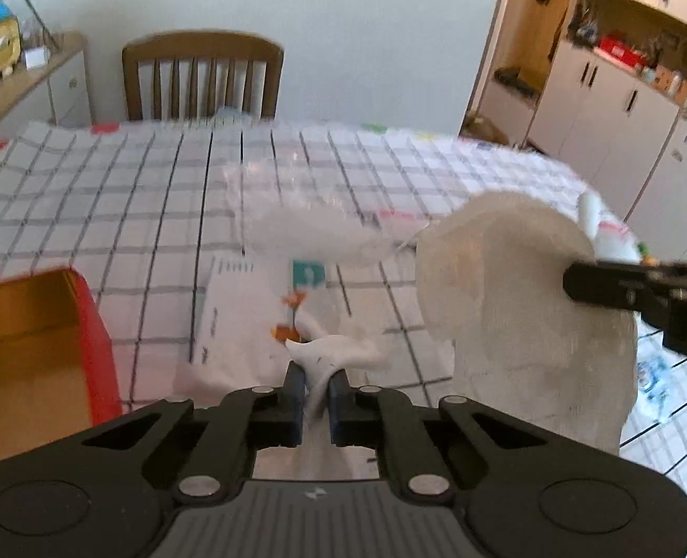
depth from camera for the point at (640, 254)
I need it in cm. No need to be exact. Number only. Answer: 29
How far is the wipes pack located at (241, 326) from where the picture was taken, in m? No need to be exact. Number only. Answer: 0.24
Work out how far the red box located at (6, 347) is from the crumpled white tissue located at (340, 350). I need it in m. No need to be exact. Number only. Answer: 0.24
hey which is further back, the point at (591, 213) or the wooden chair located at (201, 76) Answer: wooden chair located at (201, 76)
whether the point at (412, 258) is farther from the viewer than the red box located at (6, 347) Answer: yes
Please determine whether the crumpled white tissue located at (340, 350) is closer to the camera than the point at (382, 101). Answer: yes
